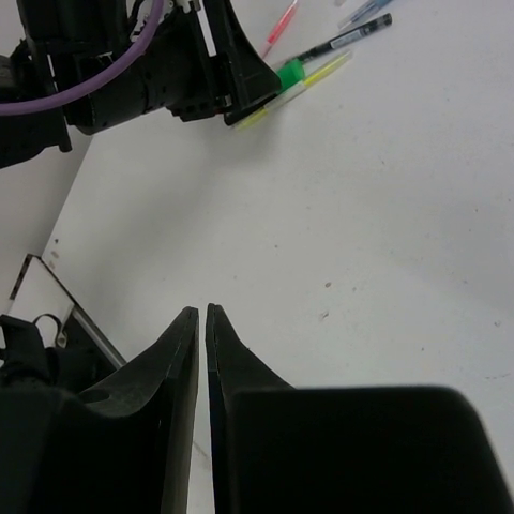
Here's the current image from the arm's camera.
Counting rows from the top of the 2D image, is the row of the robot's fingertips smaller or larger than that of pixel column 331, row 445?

Smaller

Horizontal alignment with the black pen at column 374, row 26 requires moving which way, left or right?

right

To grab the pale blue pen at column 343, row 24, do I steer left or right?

right

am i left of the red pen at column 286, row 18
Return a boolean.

True

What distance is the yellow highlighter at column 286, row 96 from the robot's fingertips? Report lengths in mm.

362

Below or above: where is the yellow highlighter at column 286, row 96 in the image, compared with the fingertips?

Above

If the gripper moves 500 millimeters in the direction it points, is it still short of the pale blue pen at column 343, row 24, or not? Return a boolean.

False

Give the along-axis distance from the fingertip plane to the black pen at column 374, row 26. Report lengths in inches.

13.3

